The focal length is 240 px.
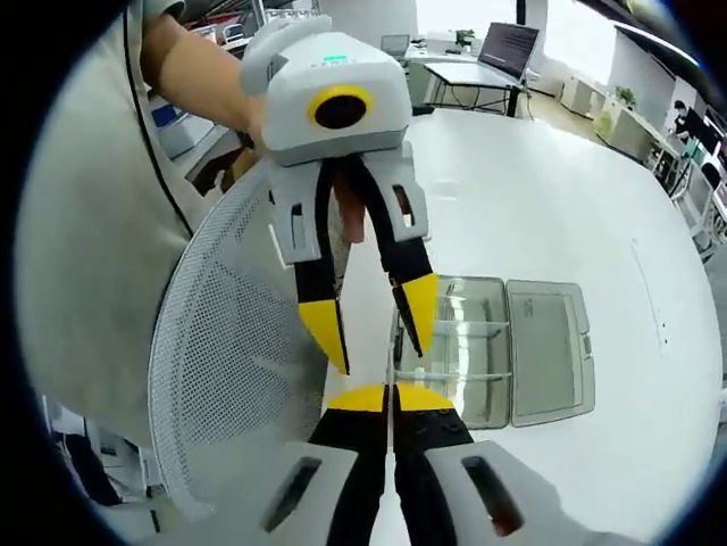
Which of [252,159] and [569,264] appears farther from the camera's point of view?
[252,159]

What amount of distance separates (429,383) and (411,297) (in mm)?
159

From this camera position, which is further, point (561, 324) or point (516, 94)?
point (516, 94)

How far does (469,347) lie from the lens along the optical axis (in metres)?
0.259

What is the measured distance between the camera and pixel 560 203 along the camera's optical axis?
36.3 centimetres

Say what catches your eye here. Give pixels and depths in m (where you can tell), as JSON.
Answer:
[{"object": "guide fixture", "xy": [477, 341], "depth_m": 0.261}, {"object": "laptop", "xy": [500, 51]}, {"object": "divider", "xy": [468, 377], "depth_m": 0.237}, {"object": "white table", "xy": [545, 192], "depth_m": 0.379}]

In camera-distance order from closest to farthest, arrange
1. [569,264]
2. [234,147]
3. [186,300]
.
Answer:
[186,300]
[569,264]
[234,147]

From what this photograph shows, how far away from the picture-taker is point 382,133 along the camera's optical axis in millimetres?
107

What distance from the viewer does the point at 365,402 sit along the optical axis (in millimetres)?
86

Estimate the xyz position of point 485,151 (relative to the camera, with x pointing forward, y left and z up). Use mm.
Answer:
(459, -239, 286)

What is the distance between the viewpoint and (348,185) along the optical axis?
155 millimetres

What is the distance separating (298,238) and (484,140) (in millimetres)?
569

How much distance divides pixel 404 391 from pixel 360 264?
0.819 feet

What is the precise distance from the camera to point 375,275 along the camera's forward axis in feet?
1.055

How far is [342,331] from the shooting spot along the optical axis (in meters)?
0.132

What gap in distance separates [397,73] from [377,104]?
17 millimetres

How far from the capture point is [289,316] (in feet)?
0.926

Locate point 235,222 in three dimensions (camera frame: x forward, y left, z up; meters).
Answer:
(0.227, 0.162, 0.060)
